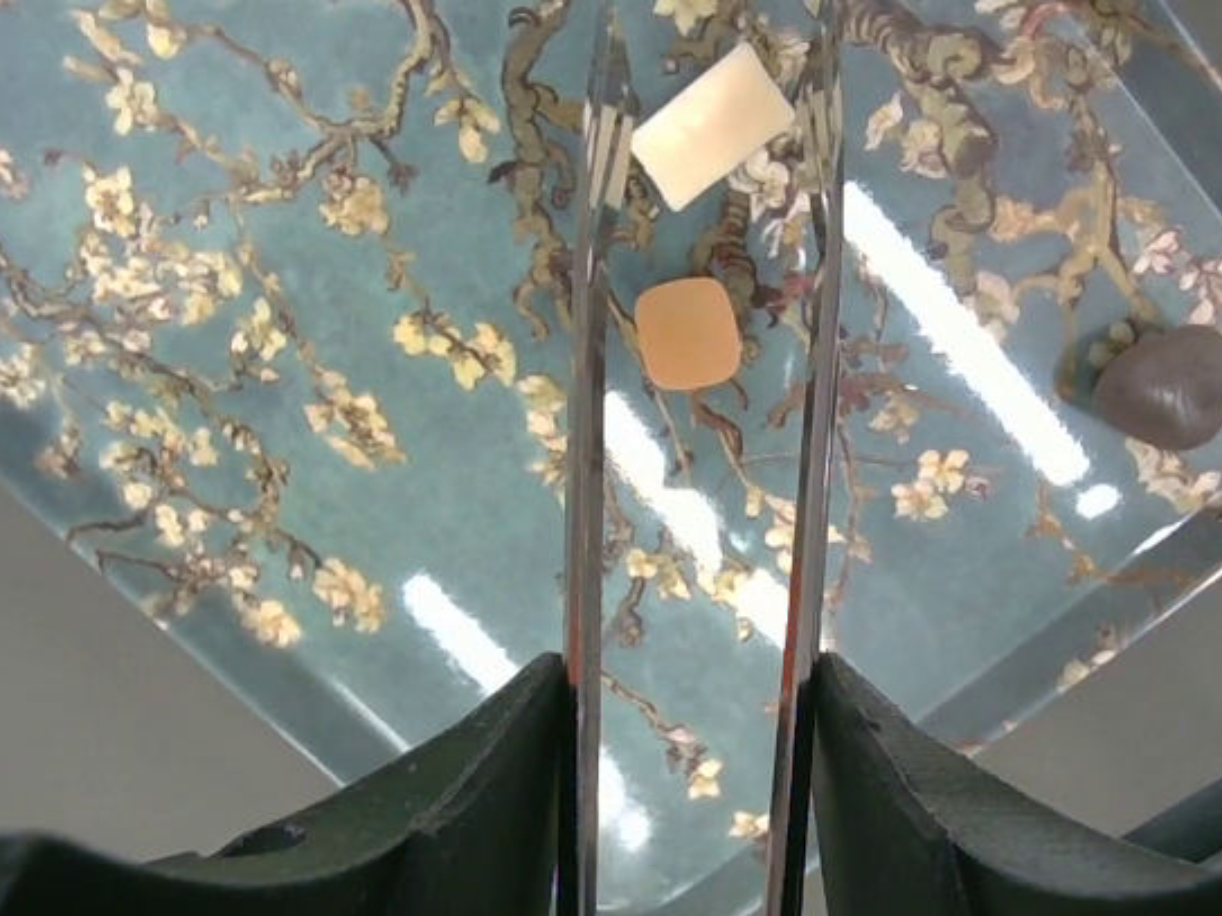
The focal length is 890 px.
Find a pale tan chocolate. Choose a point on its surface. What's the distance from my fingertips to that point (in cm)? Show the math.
Where the fingertips would meet: at (688, 667), depth ≈ 14.9 cm
Pale tan chocolate: at (689, 331), depth ≈ 22.8 cm
Forward = object depth - fingertip depth = 22.8 - 14.9 = 7.9 cm
Right of the fingertips ≈ -0.2 cm
Down from the fingertips ≈ -7.6 cm
Total distance = sqrt(forward^2 + right^2 + down^2) = sqrt(7.9^2 + (-0.2)^2 + (-7.6)^2) = 11.0 cm
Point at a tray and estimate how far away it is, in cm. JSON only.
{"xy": [284, 219], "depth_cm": 23.8}
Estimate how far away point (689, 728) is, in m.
0.28
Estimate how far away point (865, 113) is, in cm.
22.0
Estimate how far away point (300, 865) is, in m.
0.06
